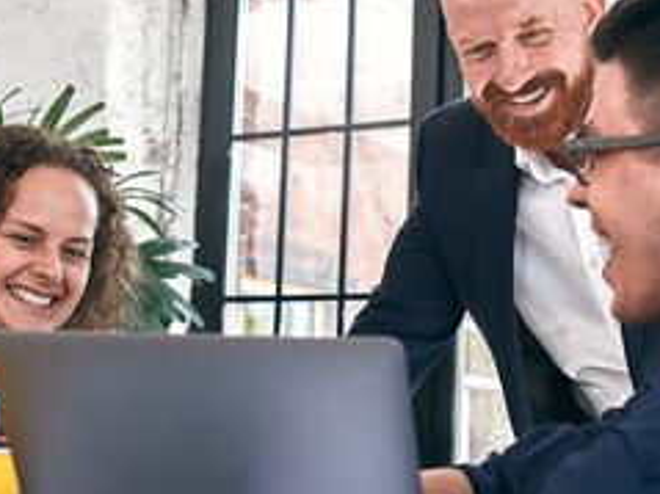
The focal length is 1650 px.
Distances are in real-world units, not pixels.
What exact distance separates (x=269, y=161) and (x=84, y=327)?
2.01m

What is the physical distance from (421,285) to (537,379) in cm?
25

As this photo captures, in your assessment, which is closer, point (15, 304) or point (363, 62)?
point (15, 304)

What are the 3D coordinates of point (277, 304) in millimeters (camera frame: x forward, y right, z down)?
(4259, -136, 149)

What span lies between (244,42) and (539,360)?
223 cm

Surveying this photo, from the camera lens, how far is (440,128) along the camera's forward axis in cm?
253

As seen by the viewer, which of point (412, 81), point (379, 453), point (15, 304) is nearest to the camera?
point (379, 453)

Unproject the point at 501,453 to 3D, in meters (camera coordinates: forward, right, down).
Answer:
(1.42, 0.14, 0.18)

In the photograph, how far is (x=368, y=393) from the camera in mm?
992

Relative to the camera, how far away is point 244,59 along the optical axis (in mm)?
4414

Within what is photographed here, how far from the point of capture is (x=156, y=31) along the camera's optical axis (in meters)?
4.34

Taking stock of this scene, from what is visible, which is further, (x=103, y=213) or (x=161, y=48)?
(x=161, y=48)

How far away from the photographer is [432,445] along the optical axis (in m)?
3.90

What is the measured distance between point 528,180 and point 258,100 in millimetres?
2012

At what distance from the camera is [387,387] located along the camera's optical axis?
38.9 inches

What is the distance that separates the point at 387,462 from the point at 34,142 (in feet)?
4.69

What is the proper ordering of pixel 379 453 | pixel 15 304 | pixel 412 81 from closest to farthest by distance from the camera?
1. pixel 379 453
2. pixel 15 304
3. pixel 412 81

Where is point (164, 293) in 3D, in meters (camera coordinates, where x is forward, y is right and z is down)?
(3.73, -0.38, 0.11)

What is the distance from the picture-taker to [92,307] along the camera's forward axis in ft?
7.82

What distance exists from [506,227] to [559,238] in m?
0.08

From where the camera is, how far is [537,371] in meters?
2.37

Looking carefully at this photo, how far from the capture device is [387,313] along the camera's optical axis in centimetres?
255
